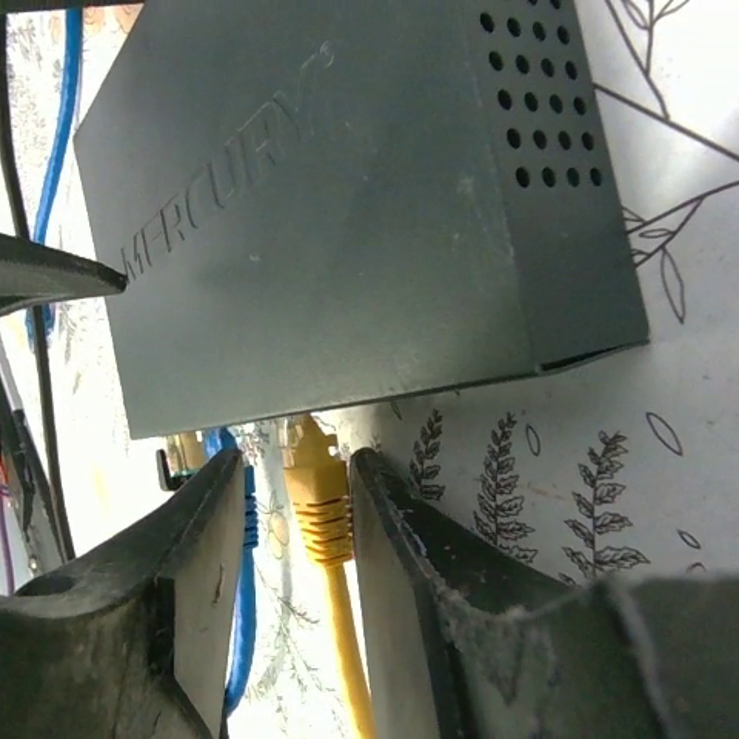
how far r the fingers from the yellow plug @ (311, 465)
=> ~8 millimetres
